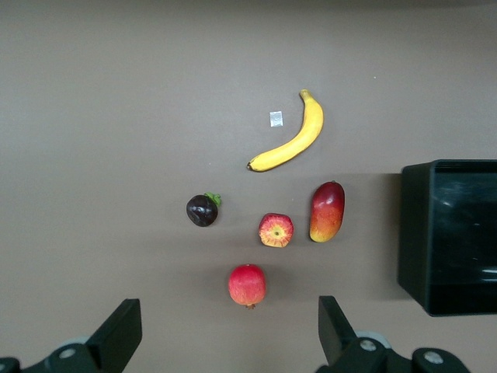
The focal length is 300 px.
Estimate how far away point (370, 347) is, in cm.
10.2
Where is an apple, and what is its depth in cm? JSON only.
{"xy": [275, 229], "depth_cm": 56.4}
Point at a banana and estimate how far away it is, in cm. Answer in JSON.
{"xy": [305, 137], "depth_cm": 57.1}
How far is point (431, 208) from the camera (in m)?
0.480
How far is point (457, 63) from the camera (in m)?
0.597
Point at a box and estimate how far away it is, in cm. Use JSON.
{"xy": [455, 233], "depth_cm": 61.7}
